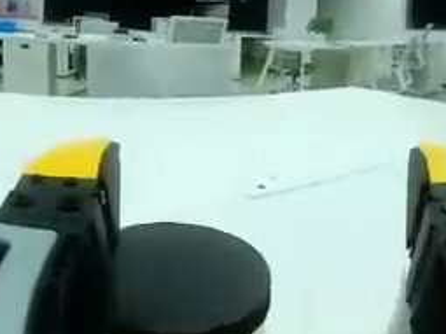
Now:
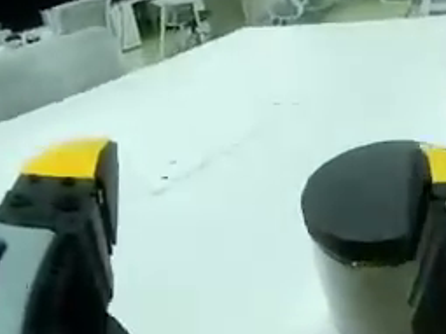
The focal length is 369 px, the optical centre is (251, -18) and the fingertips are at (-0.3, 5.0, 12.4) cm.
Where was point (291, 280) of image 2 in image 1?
[365, 301]
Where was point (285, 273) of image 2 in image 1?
[363, 293]
